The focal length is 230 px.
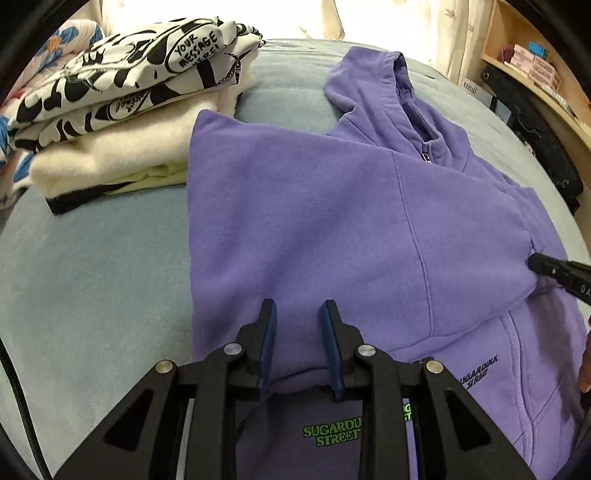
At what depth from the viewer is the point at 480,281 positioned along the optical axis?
0.123 metres

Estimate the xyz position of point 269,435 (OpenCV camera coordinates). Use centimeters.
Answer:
(-1.2, 8.8, 8.1)

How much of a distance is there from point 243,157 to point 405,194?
0.387 feet

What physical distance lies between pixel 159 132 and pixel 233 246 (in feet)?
0.415

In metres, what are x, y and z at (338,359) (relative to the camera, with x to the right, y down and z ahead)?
(0.016, 0.040, 0.075)

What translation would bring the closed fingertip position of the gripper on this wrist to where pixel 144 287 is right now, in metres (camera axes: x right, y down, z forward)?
(-0.104, -0.008, 0.003)

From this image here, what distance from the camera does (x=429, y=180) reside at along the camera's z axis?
0.162 metres

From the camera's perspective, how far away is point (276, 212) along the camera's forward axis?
128 mm

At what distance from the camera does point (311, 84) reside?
314mm

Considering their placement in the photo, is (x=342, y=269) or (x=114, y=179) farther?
(x=114, y=179)

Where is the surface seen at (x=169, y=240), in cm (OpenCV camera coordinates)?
(-9.5, -0.7, 15.5)

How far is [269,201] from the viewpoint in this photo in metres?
0.130

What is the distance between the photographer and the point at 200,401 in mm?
51

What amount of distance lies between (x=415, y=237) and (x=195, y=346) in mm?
148

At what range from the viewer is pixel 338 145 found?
5.97 inches

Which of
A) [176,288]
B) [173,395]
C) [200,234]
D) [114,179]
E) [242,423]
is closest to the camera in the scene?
[173,395]

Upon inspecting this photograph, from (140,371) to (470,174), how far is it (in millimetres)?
373

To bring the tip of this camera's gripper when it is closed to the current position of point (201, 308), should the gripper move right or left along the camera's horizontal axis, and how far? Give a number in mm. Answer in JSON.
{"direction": "left", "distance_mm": 46}

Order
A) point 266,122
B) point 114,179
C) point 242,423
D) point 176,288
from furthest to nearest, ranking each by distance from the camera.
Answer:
1. point 266,122
2. point 114,179
3. point 176,288
4. point 242,423

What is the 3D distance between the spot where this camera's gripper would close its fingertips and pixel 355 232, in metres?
0.059

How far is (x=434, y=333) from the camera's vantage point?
0.111 metres

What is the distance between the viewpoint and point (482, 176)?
210mm

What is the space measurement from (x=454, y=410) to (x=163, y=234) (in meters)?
0.200

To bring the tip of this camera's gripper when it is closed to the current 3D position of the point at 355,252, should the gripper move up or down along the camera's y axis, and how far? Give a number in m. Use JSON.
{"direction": "up", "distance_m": 0.033}

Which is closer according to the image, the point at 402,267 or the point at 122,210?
the point at 402,267

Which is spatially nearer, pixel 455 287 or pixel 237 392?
pixel 237 392
